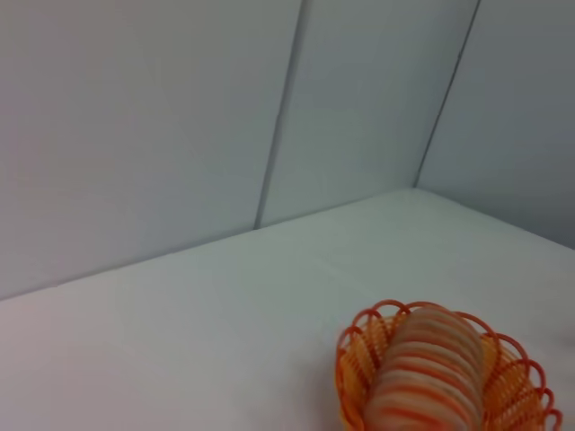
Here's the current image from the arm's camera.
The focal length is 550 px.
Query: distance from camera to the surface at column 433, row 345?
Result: That's 34.5 centimetres.
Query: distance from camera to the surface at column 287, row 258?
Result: That's 56.2 centimetres.
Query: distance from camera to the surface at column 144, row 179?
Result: That's 45.8 centimetres.
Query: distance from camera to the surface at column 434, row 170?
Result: That's 89.8 centimetres.
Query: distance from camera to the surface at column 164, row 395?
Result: That's 34.4 centimetres.
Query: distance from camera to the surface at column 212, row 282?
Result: That's 48.3 centimetres.
